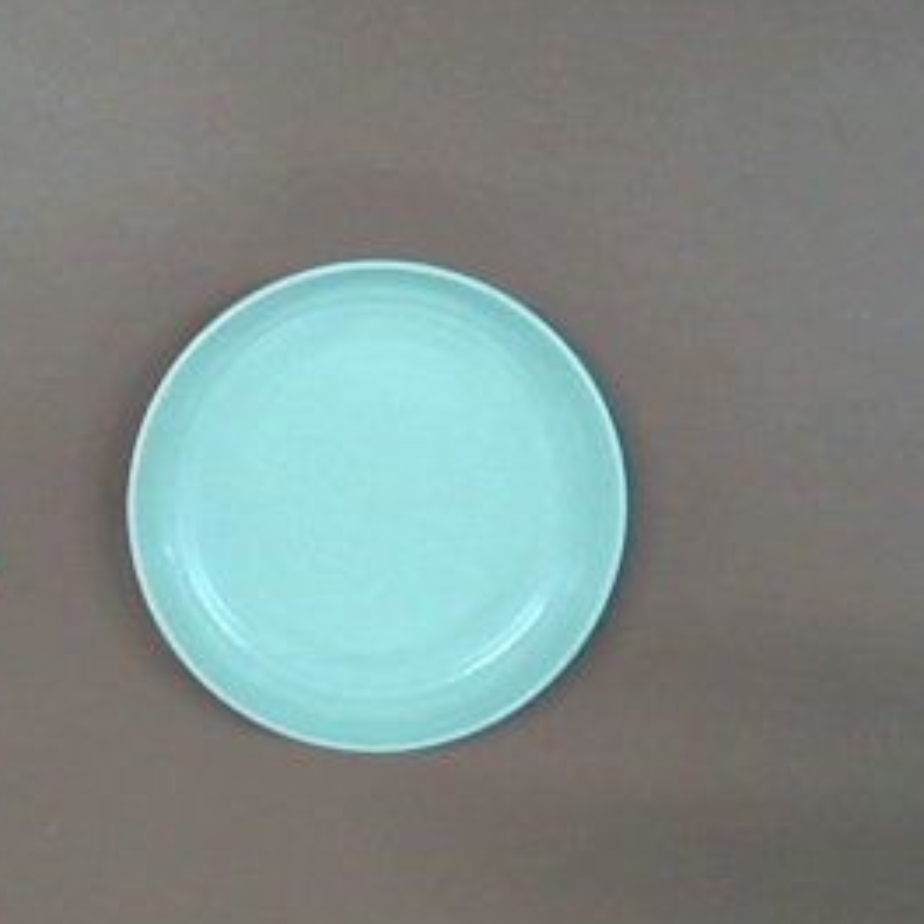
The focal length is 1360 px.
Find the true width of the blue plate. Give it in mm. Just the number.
198

